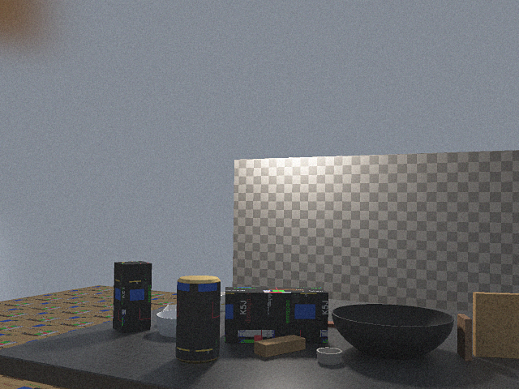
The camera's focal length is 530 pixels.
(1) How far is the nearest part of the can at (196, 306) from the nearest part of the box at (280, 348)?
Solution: around 2.3 inches
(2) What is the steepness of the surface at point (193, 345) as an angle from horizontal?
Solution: around 90 degrees
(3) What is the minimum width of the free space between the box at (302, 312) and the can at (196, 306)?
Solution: around 2.6 inches
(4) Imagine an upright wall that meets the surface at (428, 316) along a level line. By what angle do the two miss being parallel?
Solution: around 17 degrees
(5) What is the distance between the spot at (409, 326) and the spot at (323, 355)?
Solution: around 8.7 inches
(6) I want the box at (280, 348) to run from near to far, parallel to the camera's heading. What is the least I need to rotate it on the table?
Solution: around 52 degrees
